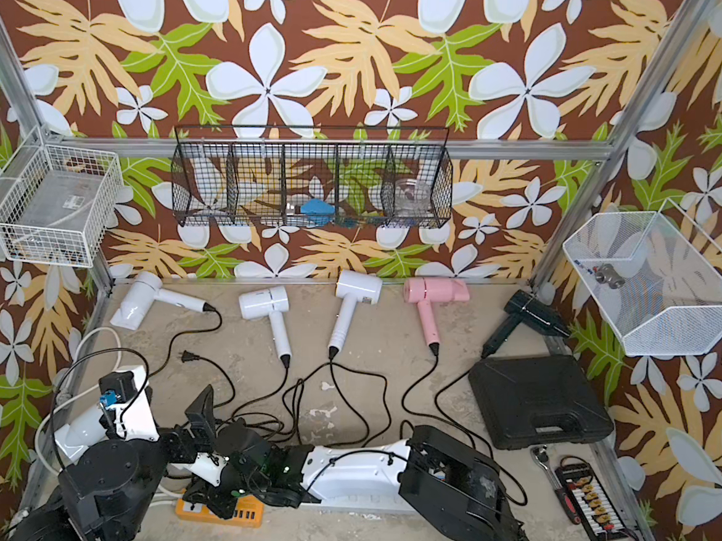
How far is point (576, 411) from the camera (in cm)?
91.7
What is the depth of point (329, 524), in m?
0.84
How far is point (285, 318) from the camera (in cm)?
112.6
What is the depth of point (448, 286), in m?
1.14
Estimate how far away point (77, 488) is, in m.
0.42
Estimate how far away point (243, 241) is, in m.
1.19
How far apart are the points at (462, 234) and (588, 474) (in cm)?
61.0
